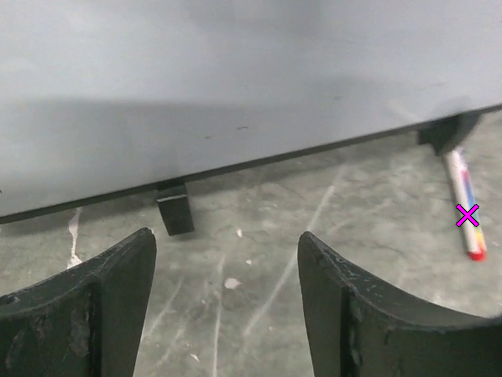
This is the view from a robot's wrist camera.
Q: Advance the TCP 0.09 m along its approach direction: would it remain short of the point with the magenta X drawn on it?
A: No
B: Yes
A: A
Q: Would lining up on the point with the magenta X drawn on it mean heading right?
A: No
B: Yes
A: B
